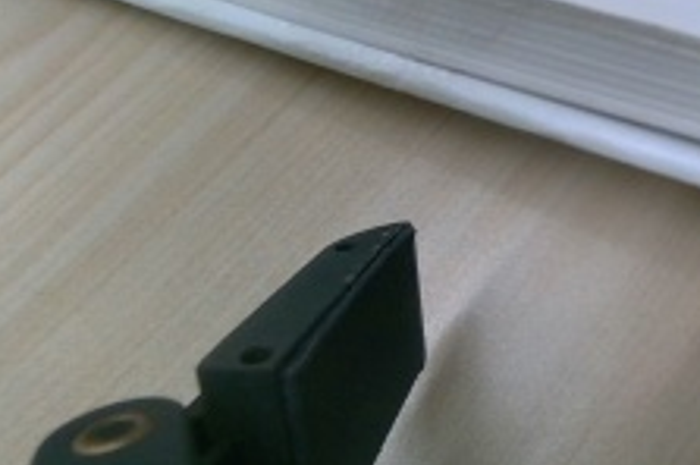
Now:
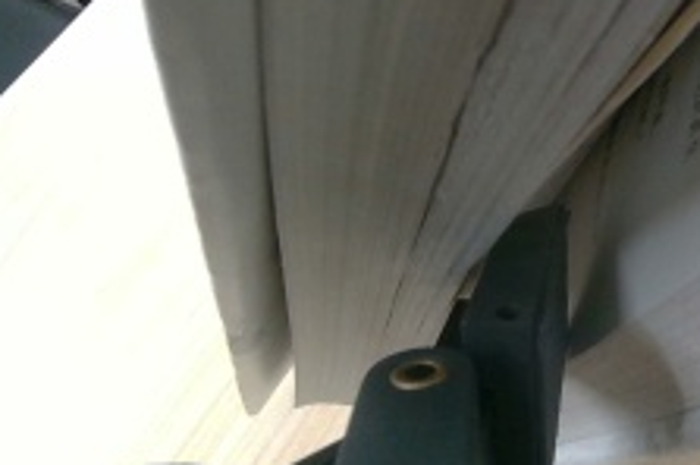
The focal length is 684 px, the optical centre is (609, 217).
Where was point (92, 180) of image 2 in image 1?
out of view
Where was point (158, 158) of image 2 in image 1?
out of view
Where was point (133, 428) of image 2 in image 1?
out of view
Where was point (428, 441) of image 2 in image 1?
on the gripper
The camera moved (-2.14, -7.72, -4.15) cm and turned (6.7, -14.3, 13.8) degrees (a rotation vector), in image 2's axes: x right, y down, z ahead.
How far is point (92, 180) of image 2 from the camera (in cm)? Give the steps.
Same point in image 1: out of view, so can't triangulate
Depth by eye ~ 31.1 cm
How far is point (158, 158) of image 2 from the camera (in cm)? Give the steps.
Same point in image 1: out of view, so can't triangulate
Depth by eye ~ 30.6 cm
